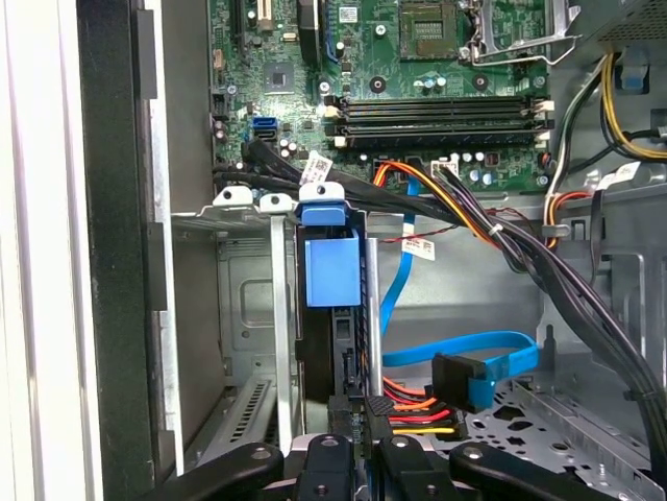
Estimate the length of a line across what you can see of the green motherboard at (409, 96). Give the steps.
True span ≈ 24.3 cm
Edges: (212, 96), (547, 96)
Apparent span = 547 - 212 = 335 px
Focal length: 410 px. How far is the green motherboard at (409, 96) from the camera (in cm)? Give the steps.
Depth = focal length × true span / apparent span = 410 × 24.3 / 335 = 29.7 cm
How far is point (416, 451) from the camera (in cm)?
11.0
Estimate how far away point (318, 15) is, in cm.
23.3
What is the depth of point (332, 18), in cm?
29.9
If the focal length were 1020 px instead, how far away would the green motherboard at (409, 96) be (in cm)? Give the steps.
Depth = focal length × true span / apparent span = 1020 × 24.3 / 335 = 74.0 cm
